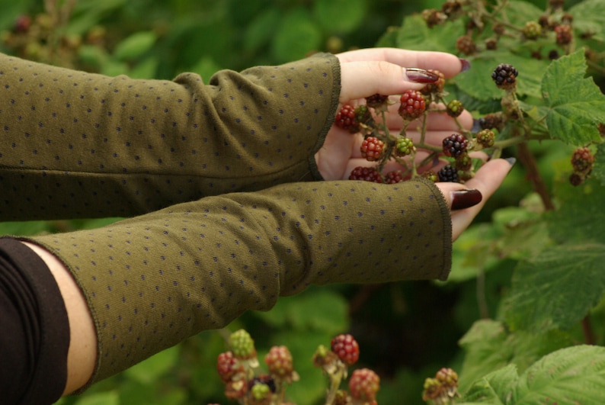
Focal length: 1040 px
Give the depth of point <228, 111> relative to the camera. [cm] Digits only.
73.2
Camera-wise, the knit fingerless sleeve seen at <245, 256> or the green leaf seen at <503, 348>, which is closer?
knit fingerless sleeve
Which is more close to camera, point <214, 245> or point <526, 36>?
point <214, 245>
